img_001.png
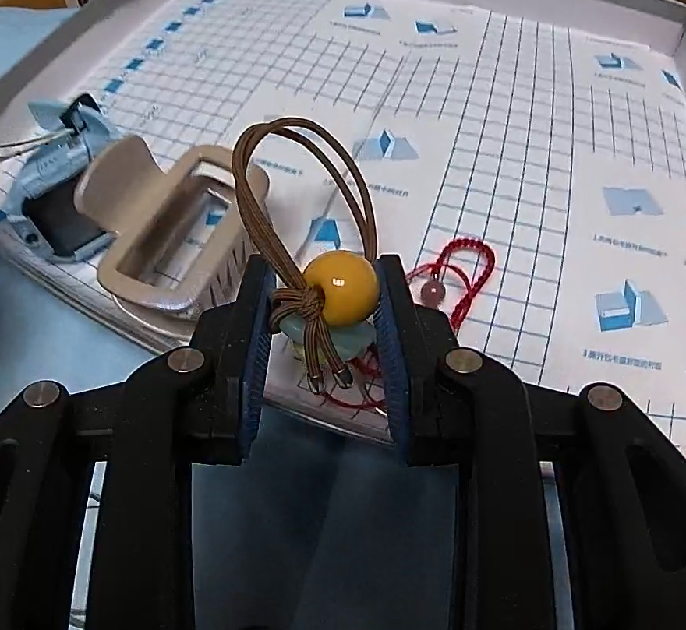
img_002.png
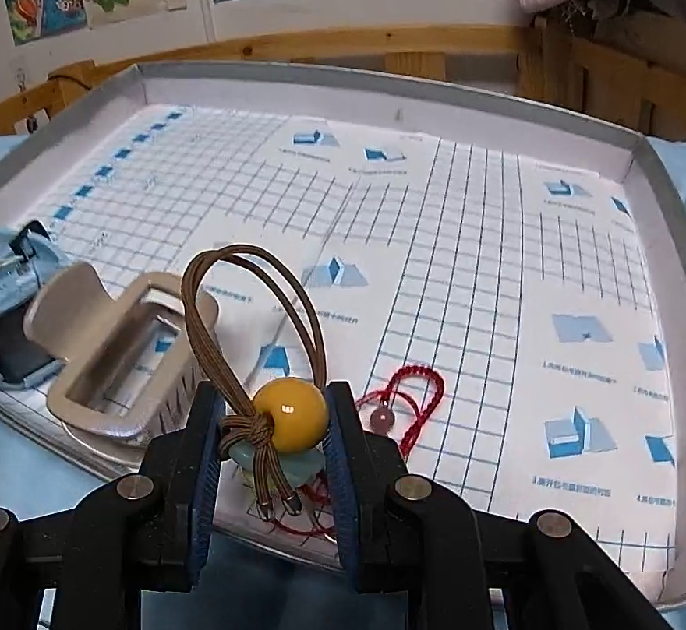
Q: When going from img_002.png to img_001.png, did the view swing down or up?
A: down
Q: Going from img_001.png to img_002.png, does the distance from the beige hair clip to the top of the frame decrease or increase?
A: increase
